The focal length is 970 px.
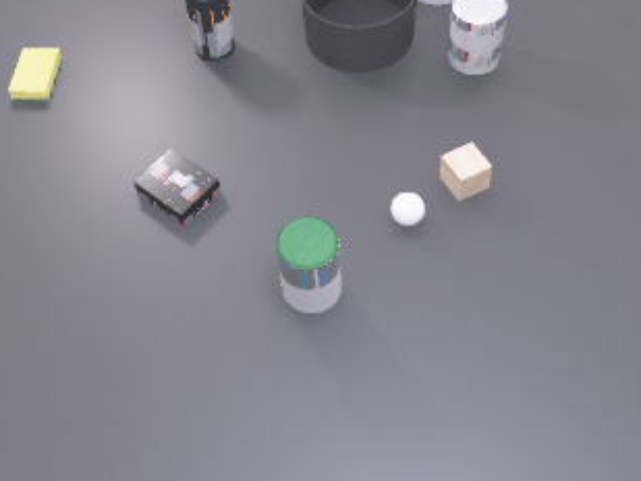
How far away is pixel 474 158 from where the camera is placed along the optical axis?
50.44 inches

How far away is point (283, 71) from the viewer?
1.444m

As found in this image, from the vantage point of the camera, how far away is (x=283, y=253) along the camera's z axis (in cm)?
113.8

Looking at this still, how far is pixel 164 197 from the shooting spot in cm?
129.1

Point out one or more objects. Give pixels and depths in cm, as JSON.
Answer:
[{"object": "jar", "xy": [208, 11], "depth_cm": 136.8}, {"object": "sponge", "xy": [36, 75], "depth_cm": 142.9}, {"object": "can", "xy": [310, 264], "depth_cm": 112.9}]

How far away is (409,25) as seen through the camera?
55.52 inches

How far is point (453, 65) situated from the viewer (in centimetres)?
142.5

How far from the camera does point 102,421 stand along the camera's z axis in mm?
1152
